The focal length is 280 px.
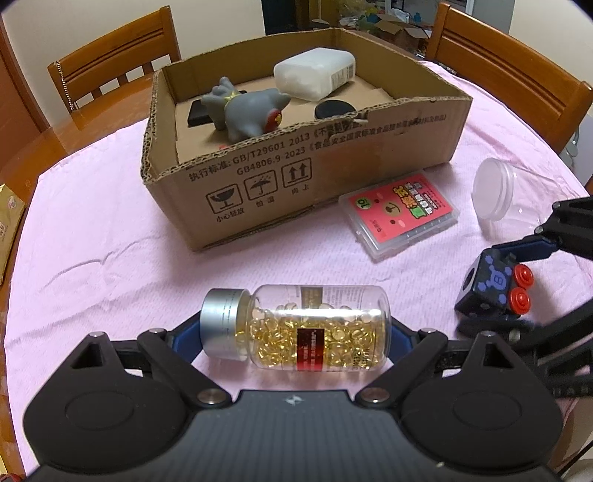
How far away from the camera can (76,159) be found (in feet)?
0.939

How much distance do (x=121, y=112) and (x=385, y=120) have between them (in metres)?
0.415

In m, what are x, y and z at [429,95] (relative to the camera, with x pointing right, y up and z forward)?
(0.130, 0.147, 0.210)

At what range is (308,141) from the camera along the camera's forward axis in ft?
0.497

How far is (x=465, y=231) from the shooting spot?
191 millimetres

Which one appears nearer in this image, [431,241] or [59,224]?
[431,241]

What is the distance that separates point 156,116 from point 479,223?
0.282 metres

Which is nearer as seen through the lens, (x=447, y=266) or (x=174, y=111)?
(x=447, y=266)

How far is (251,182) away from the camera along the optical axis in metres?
0.161

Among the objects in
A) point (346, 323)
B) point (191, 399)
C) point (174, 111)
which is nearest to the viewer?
point (191, 399)

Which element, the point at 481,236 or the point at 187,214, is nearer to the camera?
the point at 187,214

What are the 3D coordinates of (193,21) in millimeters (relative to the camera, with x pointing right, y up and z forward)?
(-669, 1523, 1290)

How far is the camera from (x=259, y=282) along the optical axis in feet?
0.590

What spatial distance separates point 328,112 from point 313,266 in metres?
0.145

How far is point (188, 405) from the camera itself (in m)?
0.058

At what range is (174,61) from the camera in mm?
598

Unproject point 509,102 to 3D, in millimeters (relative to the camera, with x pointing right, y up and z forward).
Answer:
(416, 281, 351)

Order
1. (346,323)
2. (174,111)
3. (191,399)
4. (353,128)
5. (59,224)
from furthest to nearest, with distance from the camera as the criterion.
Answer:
(174,111)
(59,224)
(353,128)
(346,323)
(191,399)

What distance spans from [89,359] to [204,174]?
108mm

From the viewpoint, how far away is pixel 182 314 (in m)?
0.170

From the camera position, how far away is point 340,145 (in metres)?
0.163

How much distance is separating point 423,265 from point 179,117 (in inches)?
11.65

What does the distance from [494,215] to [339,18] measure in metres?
3.857
